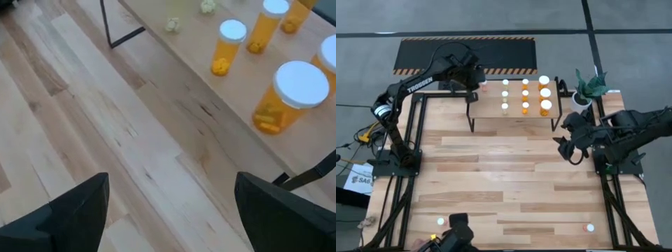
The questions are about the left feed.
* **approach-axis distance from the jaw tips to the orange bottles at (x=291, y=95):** 11.2 centimetres
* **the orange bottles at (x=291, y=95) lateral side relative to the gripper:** right
